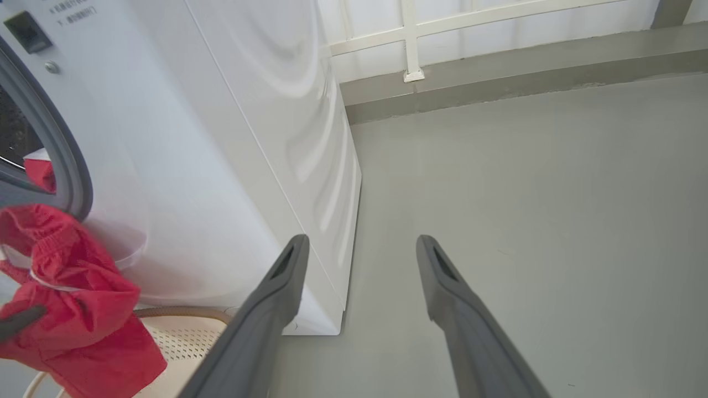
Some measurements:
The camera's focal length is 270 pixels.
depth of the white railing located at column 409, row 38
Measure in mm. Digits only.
864
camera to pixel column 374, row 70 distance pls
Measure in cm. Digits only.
100.7
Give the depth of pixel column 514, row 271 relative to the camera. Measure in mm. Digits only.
440
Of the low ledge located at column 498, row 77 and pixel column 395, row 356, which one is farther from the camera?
low ledge located at column 498, row 77
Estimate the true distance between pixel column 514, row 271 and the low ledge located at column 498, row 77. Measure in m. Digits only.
0.662
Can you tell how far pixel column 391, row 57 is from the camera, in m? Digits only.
0.967
